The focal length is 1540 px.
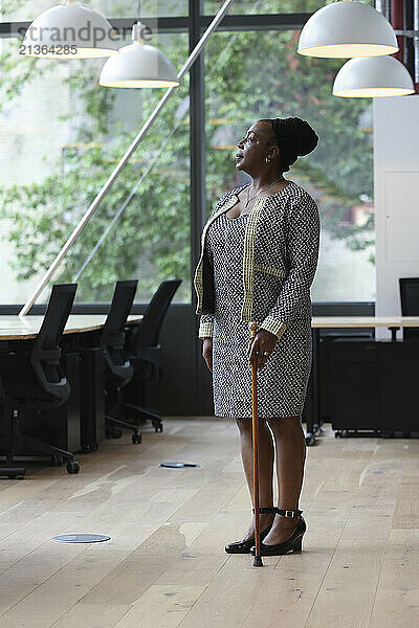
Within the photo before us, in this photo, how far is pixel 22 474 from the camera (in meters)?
8.41

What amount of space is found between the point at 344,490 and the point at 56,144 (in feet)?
18.3

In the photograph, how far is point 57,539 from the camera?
20.7 ft

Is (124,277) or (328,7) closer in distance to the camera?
(328,7)

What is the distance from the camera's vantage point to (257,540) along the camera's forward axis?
568 cm

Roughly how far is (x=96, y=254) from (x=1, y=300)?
0.87 metres

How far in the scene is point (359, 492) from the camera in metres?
7.69

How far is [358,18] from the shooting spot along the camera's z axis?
8186 millimetres

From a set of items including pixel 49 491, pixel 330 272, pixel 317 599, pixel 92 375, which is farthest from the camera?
pixel 330 272

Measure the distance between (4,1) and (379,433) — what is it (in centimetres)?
490

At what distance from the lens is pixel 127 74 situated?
383 inches

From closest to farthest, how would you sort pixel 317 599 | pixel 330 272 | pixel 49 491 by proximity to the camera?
pixel 317 599
pixel 49 491
pixel 330 272

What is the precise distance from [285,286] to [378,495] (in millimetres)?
2230

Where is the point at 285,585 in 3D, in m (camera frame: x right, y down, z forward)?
(0.26, 0.93, 5.29)

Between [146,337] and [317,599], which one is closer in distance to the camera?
[317,599]

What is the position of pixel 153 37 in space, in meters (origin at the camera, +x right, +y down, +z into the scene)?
(-0.45, -2.22, 12.36)

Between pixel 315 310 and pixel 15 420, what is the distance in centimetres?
384

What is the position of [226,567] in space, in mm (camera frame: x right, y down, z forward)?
(63, 925, 5618)

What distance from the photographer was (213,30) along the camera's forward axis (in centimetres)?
1128

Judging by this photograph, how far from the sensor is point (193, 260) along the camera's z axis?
1231cm

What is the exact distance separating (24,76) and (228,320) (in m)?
7.21

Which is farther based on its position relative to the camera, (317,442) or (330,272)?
(330,272)

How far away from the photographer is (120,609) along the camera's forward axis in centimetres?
495
